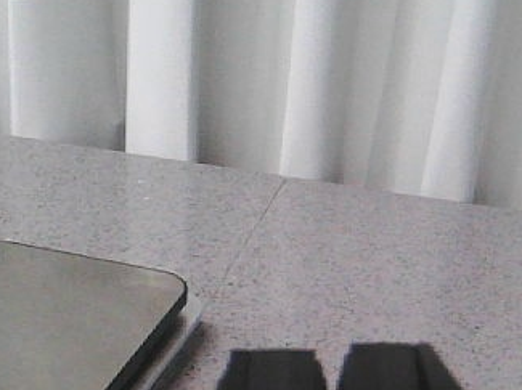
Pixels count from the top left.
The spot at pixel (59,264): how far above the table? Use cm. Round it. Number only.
4
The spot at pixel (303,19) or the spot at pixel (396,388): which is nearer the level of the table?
spot at pixel (303,19)
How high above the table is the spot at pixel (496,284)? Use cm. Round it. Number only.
0
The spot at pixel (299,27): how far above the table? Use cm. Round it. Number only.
13
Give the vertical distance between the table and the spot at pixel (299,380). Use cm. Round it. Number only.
20
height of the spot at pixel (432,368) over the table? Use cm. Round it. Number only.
20
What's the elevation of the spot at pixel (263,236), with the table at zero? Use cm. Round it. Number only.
0
